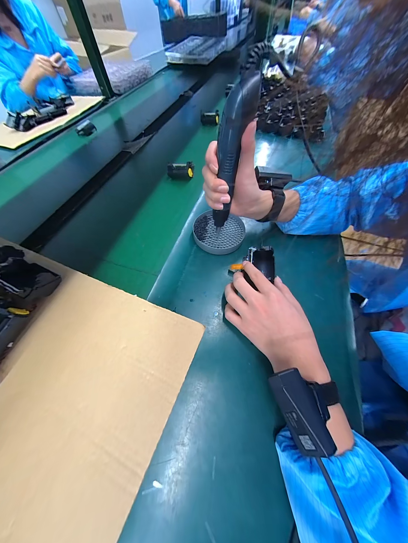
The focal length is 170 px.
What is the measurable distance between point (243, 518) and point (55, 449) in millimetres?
219

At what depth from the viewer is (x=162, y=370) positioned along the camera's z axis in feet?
0.690

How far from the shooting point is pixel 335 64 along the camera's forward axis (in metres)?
0.748

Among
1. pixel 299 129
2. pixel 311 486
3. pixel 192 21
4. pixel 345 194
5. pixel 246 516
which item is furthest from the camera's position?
pixel 192 21

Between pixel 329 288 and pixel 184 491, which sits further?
pixel 329 288

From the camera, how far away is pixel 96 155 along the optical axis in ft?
2.337

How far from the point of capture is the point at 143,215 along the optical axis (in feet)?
1.474

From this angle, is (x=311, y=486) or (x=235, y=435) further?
(x=235, y=435)

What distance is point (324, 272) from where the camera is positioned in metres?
0.354

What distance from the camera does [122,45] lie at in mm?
1254

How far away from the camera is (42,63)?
81.9 cm

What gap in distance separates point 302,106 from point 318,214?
1.996 ft

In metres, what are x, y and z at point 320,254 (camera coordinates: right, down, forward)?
(0.256, -0.038, 0.375)

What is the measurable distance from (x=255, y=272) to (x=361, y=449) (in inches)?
8.84

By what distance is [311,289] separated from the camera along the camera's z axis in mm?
334

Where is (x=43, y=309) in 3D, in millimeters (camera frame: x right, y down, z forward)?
(-241, 57, 257)

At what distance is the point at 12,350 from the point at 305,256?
20.41 inches

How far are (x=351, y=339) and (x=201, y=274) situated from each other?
0.290m

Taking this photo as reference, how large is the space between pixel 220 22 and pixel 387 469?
2.542 metres

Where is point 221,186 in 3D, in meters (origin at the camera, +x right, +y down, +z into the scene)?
(0.027, -0.134, 0.269)

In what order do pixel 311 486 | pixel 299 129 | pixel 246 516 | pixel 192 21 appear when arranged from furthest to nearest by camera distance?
pixel 192 21 → pixel 299 129 → pixel 246 516 → pixel 311 486

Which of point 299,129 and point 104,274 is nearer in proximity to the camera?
point 104,274

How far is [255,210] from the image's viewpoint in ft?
1.031
